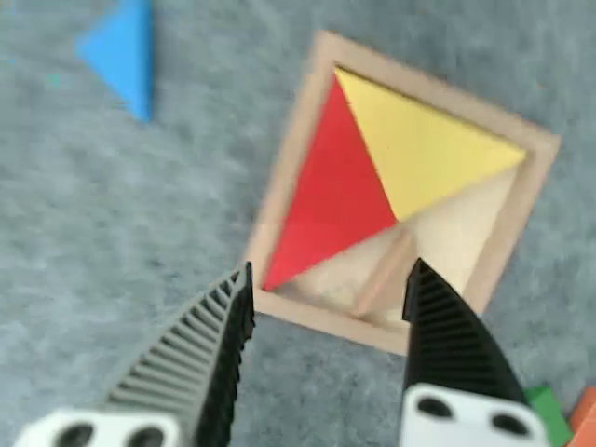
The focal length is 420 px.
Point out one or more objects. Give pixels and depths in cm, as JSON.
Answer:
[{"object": "light blue triangle", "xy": [122, 51], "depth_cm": 16.0}, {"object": "red triangle", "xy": [326, 206], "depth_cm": 18.2}]

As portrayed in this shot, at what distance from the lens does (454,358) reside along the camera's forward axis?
0.087m

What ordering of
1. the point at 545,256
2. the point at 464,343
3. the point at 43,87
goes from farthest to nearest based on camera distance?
the point at 545,256, the point at 43,87, the point at 464,343

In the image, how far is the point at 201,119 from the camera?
176 millimetres

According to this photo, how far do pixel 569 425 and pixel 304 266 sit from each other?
0.173m

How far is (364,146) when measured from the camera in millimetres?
178

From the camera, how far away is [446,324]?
0.321 feet

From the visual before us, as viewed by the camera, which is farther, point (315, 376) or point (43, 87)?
point (315, 376)

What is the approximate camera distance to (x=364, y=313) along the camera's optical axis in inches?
7.86

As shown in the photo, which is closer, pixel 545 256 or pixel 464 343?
pixel 464 343

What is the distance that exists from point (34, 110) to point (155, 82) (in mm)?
49

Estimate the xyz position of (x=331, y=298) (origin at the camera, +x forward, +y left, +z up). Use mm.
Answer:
(198, -17, -34)

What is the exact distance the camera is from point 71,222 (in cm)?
17.9

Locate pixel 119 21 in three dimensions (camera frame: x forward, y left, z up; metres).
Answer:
(0.158, 0.066, 0.076)

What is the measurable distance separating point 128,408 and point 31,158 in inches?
5.41

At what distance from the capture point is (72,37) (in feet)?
0.537

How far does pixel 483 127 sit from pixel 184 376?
16.5cm

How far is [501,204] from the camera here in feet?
0.637
